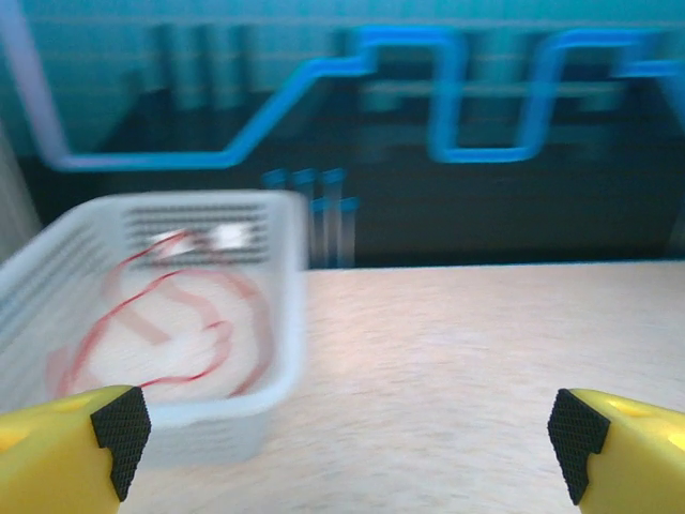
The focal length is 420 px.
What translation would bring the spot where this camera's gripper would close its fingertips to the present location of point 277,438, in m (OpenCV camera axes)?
(-0.054, 0.115, 0.247)

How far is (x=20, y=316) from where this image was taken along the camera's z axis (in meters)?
0.362

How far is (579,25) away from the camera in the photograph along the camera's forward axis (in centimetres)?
46.7

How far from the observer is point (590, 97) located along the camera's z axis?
506 millimetres

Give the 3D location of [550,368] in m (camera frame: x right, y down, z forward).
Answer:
(0.206, 0.111, 0.410)

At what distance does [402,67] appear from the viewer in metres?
0.477

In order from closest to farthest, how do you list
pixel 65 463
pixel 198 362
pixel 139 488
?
1. pixel 65 463
2. pixel 139 488
3. pixel 198 362

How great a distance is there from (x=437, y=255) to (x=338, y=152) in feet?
0.679

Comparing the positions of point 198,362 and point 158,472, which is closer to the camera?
point 158,472

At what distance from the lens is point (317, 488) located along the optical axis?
0.303 m

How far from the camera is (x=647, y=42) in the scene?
1.575 feet

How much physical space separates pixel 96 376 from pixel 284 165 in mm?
308

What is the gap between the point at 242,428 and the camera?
0.274m

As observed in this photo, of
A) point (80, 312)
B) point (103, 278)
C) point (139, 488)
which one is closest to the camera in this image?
point (139, 488)

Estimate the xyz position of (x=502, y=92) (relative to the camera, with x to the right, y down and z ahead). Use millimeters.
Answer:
(192, -197, 497)

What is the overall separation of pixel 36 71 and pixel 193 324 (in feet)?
1.075

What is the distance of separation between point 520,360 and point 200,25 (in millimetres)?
486

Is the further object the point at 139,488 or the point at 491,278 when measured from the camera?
the point at 491,278

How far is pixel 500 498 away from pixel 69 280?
17.68 inches

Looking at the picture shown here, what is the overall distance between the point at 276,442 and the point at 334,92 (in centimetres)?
37.6

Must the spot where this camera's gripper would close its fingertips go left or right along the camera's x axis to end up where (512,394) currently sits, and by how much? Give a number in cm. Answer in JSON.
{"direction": "right", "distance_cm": 15.5}

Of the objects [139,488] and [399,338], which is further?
[399,338]

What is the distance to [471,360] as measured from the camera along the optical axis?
420 mm

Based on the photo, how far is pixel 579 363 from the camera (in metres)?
0.416

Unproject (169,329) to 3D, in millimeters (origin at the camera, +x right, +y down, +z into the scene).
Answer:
(-187, 79, 448)

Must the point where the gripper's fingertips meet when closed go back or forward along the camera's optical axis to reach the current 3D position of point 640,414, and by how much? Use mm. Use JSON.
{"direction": "back", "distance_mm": 18}

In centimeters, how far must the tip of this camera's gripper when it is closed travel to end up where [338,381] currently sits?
31.2
